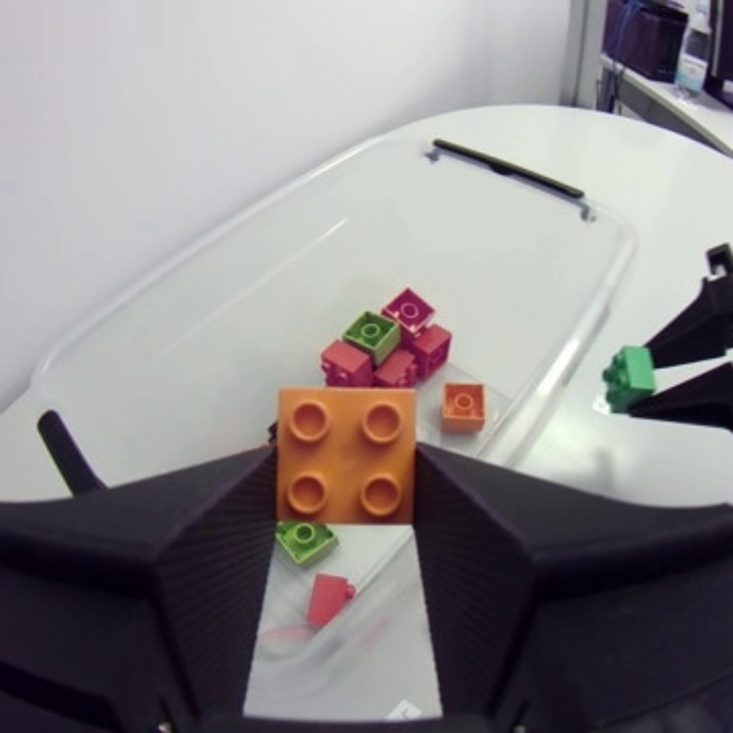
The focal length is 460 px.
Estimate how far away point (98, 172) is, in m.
0.39
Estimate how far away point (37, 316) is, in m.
0.40
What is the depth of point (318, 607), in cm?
23.3
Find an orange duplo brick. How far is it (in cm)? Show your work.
Location: (347, 428)
Edge pixels: (346, 389), (346, 522)
Span in pixels = 522 - 389 = 133 px
Actual span ≈ 3.0 cm
Distance = focal length × actual span / span in pixels = 460 × 3.0 / 133 = 10.4 cm
